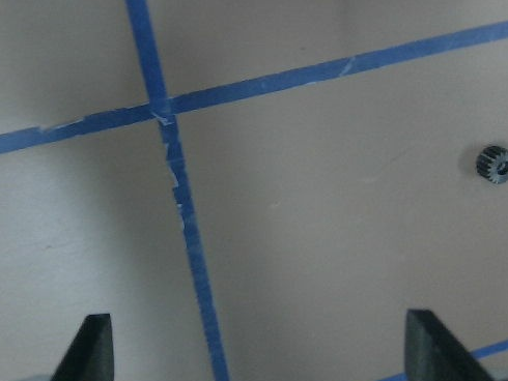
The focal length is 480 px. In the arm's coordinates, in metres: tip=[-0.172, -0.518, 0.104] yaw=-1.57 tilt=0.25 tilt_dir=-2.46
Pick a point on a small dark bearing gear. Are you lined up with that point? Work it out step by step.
Small dark bearing gear: pixel (496, 163)
Going straight down, the gripper lands at: (207, 187)
Gap right in the picture ≈ 0.179 m
Gap up in the picture ≈ 0.003 m
Picture right, in the arm's axes = (cos(yaw), sin(yaw)) = (cos(-1.57), sin(-1.57)) = (0.001, -1.000)
Picture up, in the arm's axes = (-sin(yaw), cos(yaw)) = (1.000, 0.001)
Move = gap right × picture right + gap up × picture up = 0.179 × (0.001, -1.000) + 0.003 × (1.000, 0.001) = (0.003, -0.179) m
Target = tip + move = (-0.172, -0.518) + (0.003, -0.179) = (-0.169, -0.697) m
Distance to move = √(0.003² + (-0.179)²) = 0.179 m
Lined up (within 0.02 m)? 0.179 ≥ 0.02, so no
